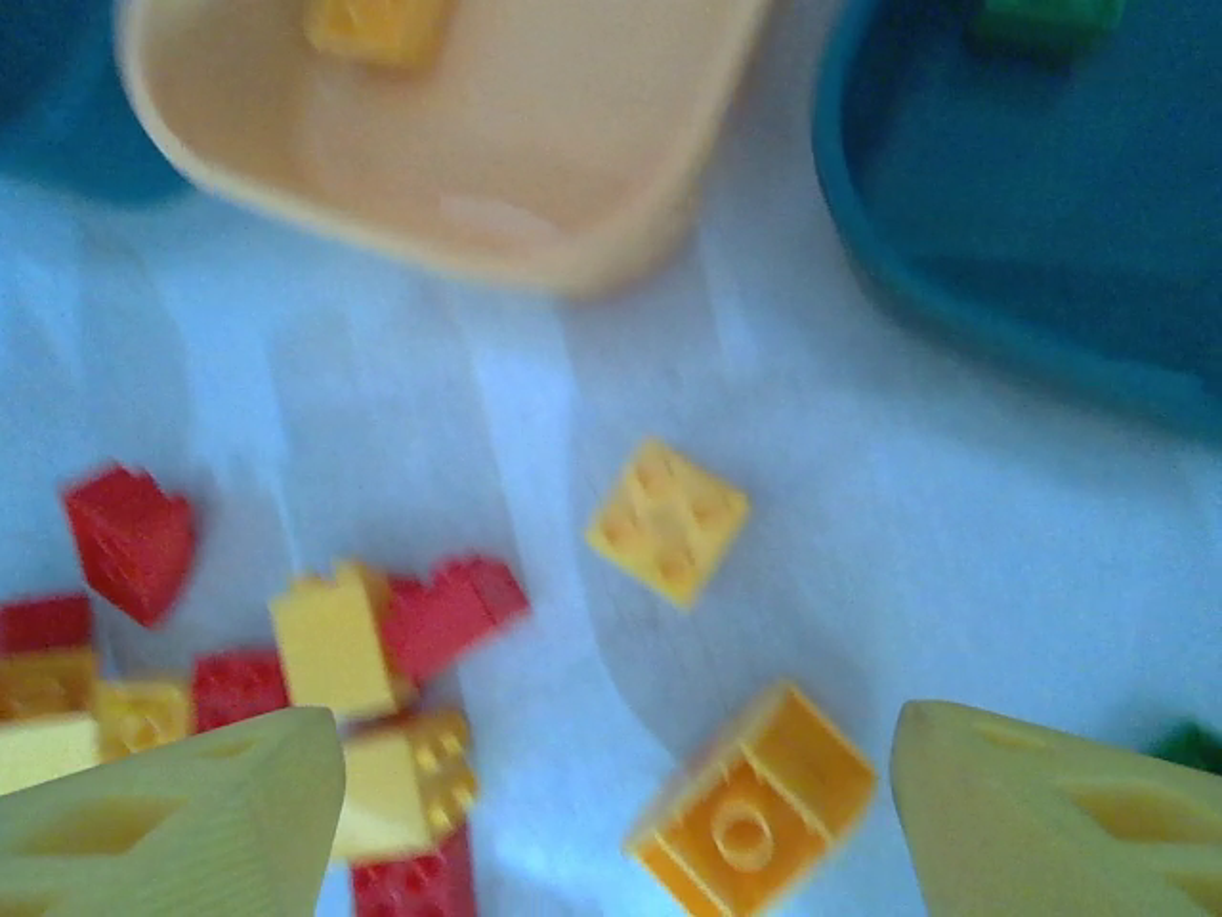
**Question:** Once the picture is given a quarter turn to the left, is the yellow lego at pixel column 673, row 520 positioned higher or lower than the yellow brick at pixel column 329, row 621?
**Answer:** higher

**Question:** Would moving the gripper leftward in the image take it from the yellow lego at pixel column 673, row 520 toward the yellow brick at pixel column 329, row 621?
**Answer:** yes

